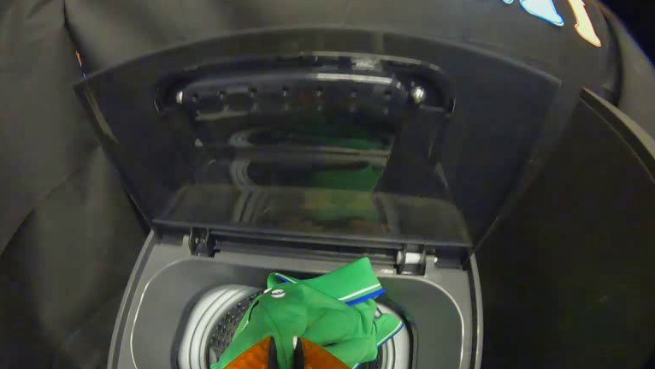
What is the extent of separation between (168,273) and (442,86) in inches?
12.84

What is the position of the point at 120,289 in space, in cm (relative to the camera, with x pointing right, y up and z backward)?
(-59.3, -32.9, -59.0)

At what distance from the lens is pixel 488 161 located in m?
0.190

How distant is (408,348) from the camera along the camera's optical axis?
0.823 feet

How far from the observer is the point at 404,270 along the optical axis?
0.258 metres

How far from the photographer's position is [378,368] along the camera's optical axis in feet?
0.767

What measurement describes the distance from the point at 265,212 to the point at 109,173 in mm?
521

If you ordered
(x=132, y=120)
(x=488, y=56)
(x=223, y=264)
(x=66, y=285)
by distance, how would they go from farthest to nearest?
(x=66, y=285) → (x=223, y=264) → (x=132, y=120) → (x=488, y=56)

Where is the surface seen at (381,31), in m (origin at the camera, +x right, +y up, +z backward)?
(0.033, 0.099, -0.133)

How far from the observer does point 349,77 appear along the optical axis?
0.154 meters

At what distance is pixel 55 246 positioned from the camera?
0.397 metres

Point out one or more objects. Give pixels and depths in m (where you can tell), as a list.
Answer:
- green garment [318,316]
- washing machine [148,308]: 0.230 m
- raised lid [302,153]: 0.200 m
- drum [203,328]: 0.264 m

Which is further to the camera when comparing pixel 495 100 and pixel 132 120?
pixel 132 120

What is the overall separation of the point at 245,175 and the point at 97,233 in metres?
0.581

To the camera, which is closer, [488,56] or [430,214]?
[488,56]

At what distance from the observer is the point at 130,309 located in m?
0.217

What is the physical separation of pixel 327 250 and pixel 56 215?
606 mm

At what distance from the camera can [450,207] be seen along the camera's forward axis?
22.6 cm
